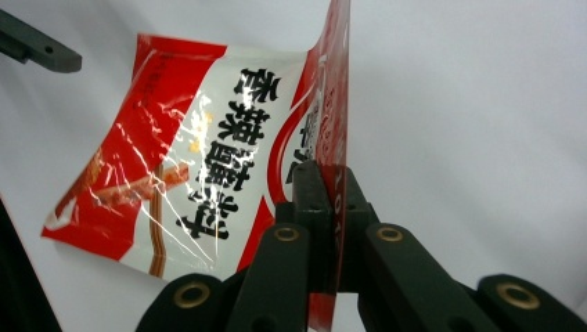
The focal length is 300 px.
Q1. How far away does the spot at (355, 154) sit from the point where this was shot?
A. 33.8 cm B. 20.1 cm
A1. B.

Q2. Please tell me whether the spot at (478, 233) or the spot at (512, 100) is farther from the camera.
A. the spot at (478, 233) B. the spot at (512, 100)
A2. B.

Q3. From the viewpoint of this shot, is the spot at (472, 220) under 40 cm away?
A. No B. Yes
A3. B.

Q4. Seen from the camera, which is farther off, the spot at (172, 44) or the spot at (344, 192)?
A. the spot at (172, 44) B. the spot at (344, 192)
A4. A.

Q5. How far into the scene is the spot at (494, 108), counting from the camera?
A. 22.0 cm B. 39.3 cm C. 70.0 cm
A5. A.

